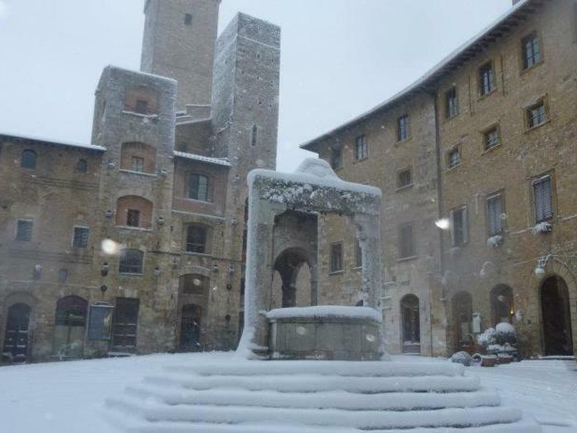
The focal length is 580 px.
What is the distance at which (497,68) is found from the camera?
21030 millimetres

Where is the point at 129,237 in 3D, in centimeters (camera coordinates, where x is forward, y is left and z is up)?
(2922, 790, -105)

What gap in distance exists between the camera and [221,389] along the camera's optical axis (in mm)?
8973

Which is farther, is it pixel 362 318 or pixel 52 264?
pixel 52 264

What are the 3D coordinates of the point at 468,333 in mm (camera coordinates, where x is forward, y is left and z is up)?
(21209, -6633, -4324)

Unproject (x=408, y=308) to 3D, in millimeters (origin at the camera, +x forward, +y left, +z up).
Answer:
(24518, -5081, -3899)

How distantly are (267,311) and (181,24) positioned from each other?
1377 inches

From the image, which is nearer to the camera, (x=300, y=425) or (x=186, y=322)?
(x=300, y=425)

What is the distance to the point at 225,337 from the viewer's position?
3064 centimetres

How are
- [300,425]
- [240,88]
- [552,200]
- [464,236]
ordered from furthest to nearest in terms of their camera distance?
[240,88] → [464,236] → [552,200] → [300,425]

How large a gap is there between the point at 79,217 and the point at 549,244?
824 inches

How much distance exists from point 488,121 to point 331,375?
15.2 m

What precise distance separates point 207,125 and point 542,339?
2418cm

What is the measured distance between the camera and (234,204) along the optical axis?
106 feet

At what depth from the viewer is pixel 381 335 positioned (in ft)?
39.2

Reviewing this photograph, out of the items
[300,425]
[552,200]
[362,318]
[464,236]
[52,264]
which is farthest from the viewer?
[52,264]

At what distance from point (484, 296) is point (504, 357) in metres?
2.76

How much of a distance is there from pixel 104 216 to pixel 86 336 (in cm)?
573

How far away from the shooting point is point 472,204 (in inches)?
847

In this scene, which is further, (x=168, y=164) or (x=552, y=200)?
(x=168, y=164)

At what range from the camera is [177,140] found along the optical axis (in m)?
34.5

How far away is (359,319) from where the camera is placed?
36.4ft

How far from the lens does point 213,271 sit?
31026 mm
